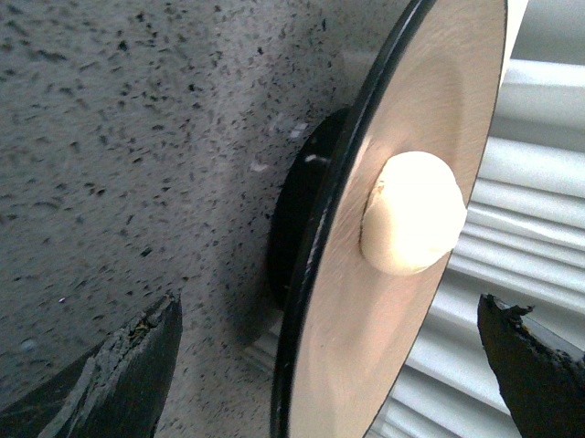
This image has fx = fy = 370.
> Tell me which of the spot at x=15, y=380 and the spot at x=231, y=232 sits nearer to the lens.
the spot at x=15, y=380
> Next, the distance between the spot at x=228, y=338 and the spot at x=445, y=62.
about 14.0cm
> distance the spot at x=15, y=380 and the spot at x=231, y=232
about 6.8cm
